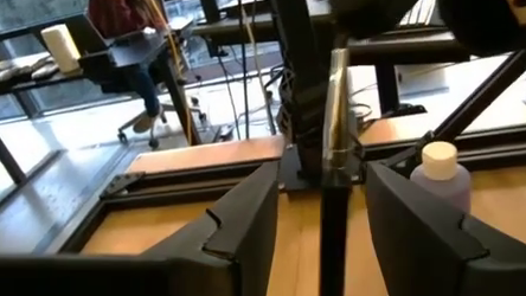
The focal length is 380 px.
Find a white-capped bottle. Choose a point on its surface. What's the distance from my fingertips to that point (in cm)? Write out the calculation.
Where the fingertips would meet: at (321, 181), depth ≈ 11.0 cm
White-capped bottle: at (441, 175), depth ≈ 32.1 cm
Forward = object depth − fingertip depth = 32.1 − 11.0 = 21.1 cm
Right of the fingertips ≈ 12.1 cm
Down from the fingertips ≈ 3.3 cm
Straight-line distance = √(forward² + right² + down²) = √(21.1² + 12.1² + 3.3²) = 24.5 cm
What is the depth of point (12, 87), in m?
1.88
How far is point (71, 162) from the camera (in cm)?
277.9
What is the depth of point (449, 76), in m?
2.51
